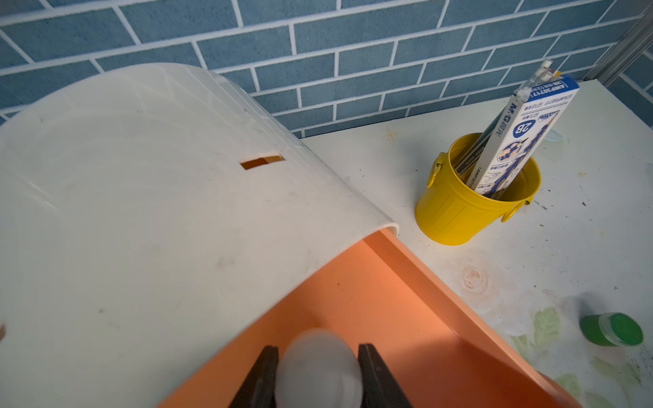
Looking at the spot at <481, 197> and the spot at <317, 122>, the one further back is the spot at <317, 122>.
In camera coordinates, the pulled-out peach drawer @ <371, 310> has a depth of 13.6 centimeters.
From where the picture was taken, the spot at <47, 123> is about 11.6 centimeters away.
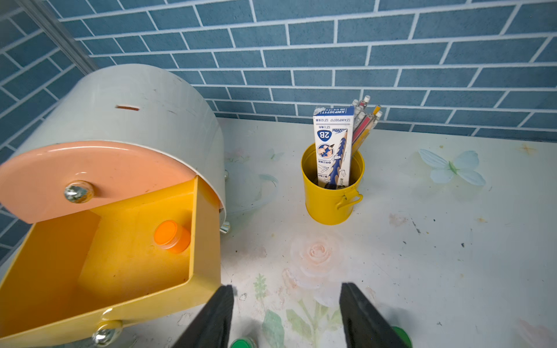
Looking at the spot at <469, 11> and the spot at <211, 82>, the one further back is the spot at <211, 82>.
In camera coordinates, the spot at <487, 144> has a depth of 40.8 centimeters.
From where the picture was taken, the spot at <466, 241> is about 32.0 centimeters away.
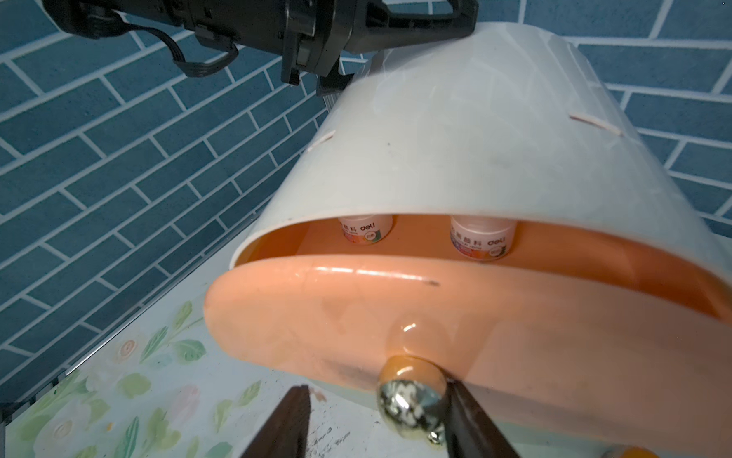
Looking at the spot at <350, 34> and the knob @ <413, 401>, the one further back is the spot at <350, 34>.
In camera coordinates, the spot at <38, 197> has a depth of 35.9 centimeters.
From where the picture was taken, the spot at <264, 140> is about 56.3 centimeters away.
